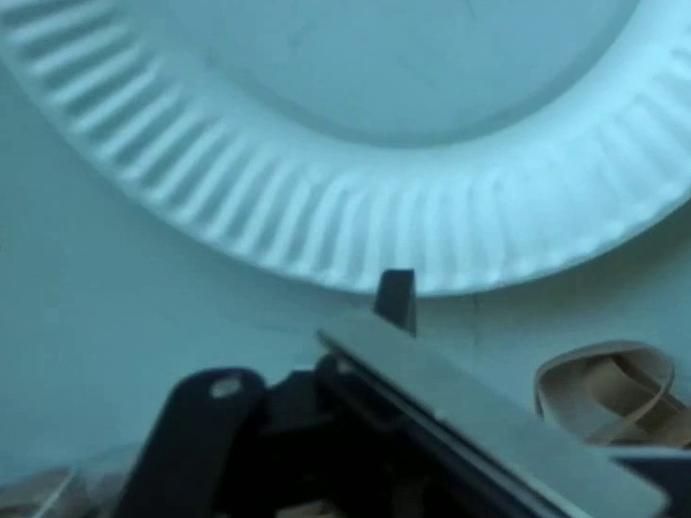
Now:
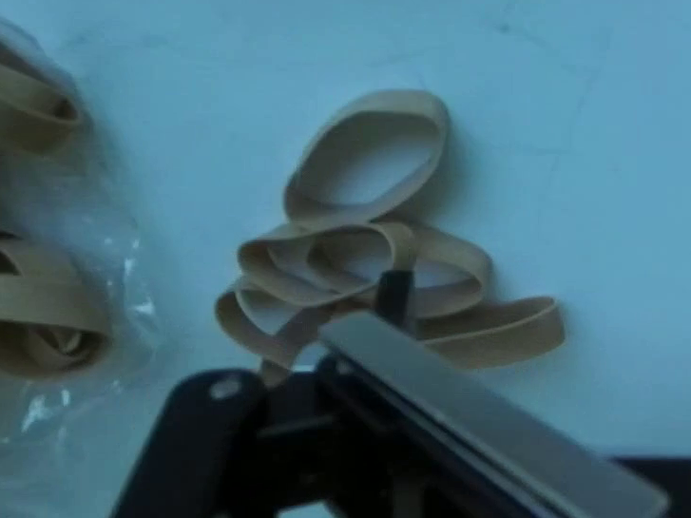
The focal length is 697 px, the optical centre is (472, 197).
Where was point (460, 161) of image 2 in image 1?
hidden
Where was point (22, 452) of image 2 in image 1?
out of view
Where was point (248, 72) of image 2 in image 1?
hidden
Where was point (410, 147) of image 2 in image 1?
hidden
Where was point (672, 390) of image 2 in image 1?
out of view
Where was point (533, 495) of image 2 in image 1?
on the gripper
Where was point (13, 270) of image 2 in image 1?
out of view
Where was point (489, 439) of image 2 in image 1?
on the gripper
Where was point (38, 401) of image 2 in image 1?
out of view
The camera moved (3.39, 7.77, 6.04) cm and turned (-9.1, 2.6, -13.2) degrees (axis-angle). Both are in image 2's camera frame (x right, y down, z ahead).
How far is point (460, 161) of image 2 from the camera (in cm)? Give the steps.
Match in image 1: hidden, so can't triangulate
Depth by eye ≈ 19.5 cm
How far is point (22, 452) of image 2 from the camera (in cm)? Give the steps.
Match in image 1: out of view, so can't triangulate
Depth by eye ≈ 27.2 cm
